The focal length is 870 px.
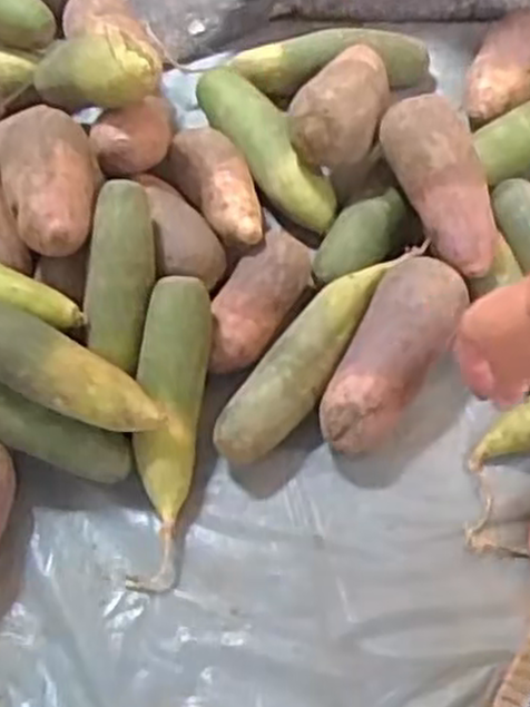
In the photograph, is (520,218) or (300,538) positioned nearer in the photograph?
(300,538)

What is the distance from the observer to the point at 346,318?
2.349 ft

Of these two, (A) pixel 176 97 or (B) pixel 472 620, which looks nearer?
(B) pixel 472 620

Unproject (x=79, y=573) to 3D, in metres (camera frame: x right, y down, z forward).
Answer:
(-0.139, 0.165, 0.643)

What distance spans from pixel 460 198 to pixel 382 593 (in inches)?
12.47

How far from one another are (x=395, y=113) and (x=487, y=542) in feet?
1.163

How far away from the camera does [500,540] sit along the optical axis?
65.4 cm

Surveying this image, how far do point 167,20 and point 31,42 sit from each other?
15.3 cm

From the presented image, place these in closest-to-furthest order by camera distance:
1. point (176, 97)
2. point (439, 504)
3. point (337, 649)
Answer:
point (337, 649), point (439, 504), point (176, 97)

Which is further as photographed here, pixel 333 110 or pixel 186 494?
pixel 333 110

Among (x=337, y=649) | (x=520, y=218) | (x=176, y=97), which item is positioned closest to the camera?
(x=337, y=649)

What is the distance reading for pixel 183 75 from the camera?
0.899 metres

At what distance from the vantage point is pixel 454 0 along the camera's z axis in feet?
3.142

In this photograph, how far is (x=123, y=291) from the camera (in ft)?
2.200

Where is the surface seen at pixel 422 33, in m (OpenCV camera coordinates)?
(0.172, -0.346, 0.969)

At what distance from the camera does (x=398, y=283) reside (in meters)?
0.699

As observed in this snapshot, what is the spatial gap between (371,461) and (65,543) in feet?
0.806

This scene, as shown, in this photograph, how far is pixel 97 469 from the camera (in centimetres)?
65.6

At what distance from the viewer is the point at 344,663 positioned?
60.2 cm

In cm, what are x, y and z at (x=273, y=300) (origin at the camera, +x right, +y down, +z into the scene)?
(0.7, -4.3, 71.0)

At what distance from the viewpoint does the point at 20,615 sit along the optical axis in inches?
24.60

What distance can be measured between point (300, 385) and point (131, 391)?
0.134 m

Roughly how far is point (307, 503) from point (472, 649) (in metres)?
0.163
